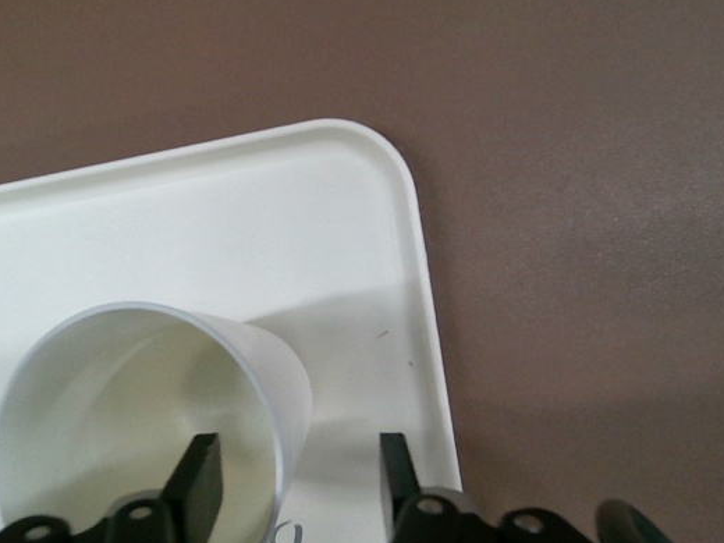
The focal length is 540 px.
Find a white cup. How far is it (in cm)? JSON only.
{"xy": [109, 400], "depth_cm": 16.8}
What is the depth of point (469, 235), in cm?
20.3
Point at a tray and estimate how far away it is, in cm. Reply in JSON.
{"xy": [284, 231], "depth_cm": 21.1}
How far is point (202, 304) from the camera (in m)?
0.216
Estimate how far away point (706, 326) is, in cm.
18.8
